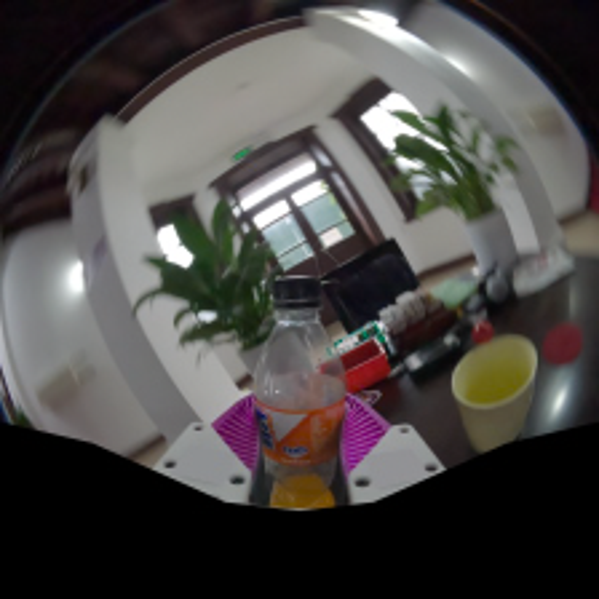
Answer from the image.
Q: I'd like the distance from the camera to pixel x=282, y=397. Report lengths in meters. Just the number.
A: 0.101
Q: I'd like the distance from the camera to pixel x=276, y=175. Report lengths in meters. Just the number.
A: 3.543
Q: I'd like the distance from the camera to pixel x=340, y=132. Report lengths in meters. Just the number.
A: 3.129
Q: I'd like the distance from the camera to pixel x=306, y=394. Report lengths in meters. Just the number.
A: 0.101
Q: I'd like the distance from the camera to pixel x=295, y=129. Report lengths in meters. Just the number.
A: 3.200
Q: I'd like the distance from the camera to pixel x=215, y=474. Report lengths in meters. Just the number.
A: 0.060
